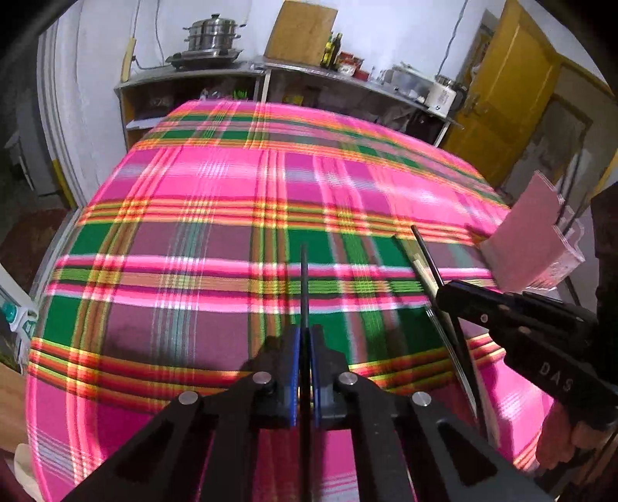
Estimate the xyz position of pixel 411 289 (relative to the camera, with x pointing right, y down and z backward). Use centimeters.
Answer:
(9.0, 1.6, -18.8)

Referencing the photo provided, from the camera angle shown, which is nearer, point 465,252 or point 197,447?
point 197,447

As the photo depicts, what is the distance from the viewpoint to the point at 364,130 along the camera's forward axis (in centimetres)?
40.2

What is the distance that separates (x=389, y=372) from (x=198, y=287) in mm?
140

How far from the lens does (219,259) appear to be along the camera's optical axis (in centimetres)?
16.2

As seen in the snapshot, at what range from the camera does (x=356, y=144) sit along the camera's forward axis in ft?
1.107

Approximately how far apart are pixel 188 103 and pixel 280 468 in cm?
56.9

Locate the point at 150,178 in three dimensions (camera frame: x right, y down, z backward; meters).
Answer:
(-0.163, -0.096, -0.196)

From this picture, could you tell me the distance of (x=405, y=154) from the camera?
376 mm

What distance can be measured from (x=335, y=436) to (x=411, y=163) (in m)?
0.401

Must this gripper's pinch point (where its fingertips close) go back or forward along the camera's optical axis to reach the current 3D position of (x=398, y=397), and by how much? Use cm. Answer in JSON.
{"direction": "back", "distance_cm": 6.1}

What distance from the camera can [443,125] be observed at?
1.036 m

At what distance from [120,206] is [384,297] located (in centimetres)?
25.0

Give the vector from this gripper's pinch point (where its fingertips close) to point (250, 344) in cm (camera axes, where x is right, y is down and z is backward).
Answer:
(-3.4, 1.0, -0.4)

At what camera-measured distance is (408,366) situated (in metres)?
0.148

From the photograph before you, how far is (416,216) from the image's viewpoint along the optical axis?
0.828ft

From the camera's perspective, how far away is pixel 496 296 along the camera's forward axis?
11.4 centimetres

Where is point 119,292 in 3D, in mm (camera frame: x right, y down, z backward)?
(-130, 16, -127)

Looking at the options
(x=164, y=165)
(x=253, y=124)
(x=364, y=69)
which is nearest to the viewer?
(x=164, y=165)

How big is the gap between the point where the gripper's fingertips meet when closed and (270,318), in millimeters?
29

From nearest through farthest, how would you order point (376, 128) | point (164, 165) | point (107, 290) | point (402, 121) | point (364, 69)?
point (107, 290) < point (164, 165) < point (376, 128) < point (364, 69) < point (402, 121)

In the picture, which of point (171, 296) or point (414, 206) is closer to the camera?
point (171, 296)

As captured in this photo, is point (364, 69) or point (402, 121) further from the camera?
point (402, 121)

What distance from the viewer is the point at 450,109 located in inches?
37.21

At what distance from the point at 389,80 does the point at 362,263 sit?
160.0 cm

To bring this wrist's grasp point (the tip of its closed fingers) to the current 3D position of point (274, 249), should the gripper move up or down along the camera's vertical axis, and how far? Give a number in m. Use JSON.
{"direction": "up", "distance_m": 0.050}

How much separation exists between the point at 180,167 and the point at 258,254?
14.8 cm
